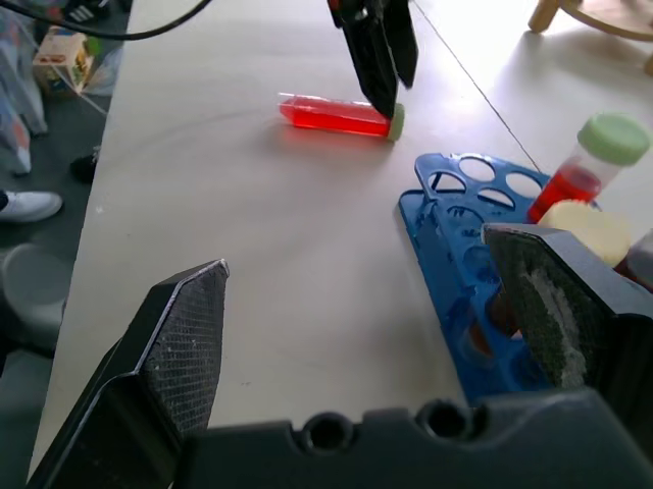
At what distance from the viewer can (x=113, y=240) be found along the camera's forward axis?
0.266m

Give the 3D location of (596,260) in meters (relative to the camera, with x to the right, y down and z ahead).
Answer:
(0.049, 0.003, 0.071)

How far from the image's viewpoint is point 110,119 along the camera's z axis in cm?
33.5

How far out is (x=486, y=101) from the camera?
462 mm

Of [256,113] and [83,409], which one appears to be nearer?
[83,409]

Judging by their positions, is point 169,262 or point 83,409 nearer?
point 83,409

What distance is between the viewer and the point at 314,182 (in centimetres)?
33.3

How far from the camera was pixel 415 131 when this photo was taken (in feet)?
1.323

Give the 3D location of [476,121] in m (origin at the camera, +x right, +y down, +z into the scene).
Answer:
(0.167, -0.132, 0.432)

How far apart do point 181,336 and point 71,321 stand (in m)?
0.201

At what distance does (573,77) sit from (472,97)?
0.183m

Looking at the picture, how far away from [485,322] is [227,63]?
1.175 feet

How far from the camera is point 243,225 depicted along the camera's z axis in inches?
11.50

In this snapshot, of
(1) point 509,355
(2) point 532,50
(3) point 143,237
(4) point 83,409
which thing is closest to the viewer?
(4) point 83,409

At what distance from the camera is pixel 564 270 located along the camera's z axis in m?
0.070

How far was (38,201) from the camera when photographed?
3.439 feet

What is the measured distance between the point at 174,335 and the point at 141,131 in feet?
1.016

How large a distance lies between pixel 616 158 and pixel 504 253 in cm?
17.8

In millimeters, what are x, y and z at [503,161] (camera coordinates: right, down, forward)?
(137, -63, 302)

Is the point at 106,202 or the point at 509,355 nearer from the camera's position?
the point at 509,355

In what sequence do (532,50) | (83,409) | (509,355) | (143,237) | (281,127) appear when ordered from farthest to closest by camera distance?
(532,50)
(281,127)
(143,237)
(509,355)
(83,409)

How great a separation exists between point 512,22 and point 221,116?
503mm

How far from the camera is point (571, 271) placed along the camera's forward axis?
6.9cm
